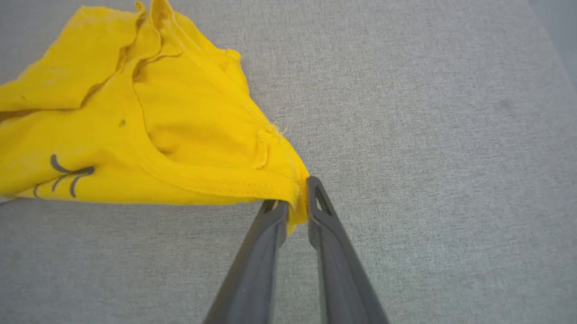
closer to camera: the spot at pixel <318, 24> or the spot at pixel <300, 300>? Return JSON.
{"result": "spot at pixel <300, 300>"}
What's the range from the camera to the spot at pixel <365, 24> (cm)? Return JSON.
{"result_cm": 18.1}
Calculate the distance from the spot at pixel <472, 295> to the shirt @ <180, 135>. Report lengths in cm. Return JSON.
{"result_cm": 21.1}
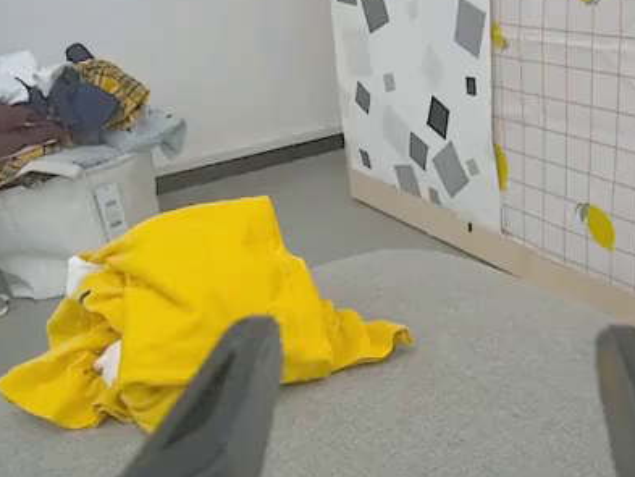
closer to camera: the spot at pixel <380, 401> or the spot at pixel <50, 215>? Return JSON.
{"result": "spot at pixel <380, 401>"}
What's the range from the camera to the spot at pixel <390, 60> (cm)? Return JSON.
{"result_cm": 155.2}
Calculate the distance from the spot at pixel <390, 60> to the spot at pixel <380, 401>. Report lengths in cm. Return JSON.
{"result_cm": 119.2}
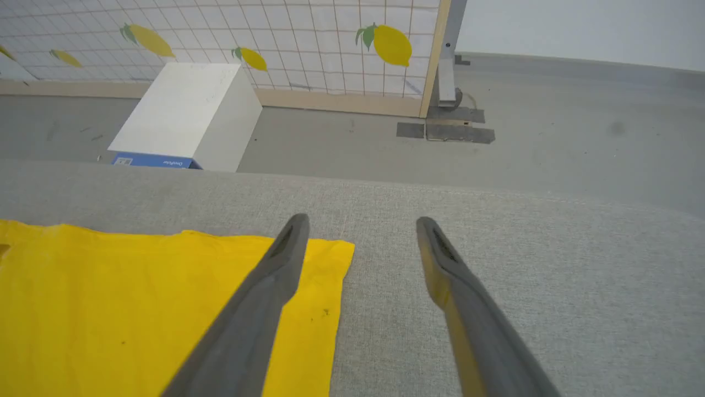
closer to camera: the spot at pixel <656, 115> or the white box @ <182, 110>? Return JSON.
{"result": "white box @ <182, 110>"}
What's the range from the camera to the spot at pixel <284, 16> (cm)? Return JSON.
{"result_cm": 56.3}
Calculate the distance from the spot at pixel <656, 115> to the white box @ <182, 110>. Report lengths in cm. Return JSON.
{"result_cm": 124.5}
